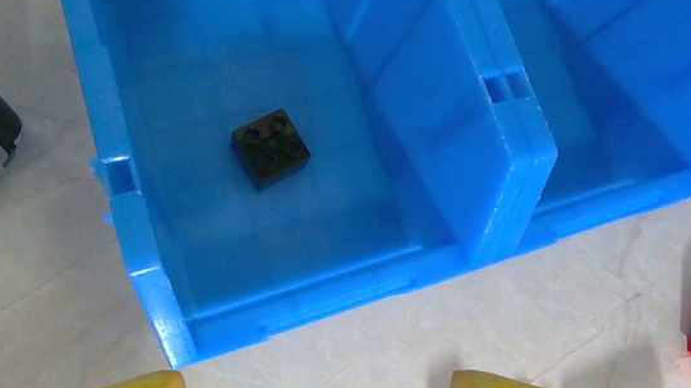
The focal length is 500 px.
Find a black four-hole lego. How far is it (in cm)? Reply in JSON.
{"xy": [271, 149], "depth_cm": 26.6}
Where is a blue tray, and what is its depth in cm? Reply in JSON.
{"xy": [497, 77], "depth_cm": 19.5}
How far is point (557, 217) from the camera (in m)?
0.253
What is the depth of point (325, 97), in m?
0.299
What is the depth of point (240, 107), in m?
0.288
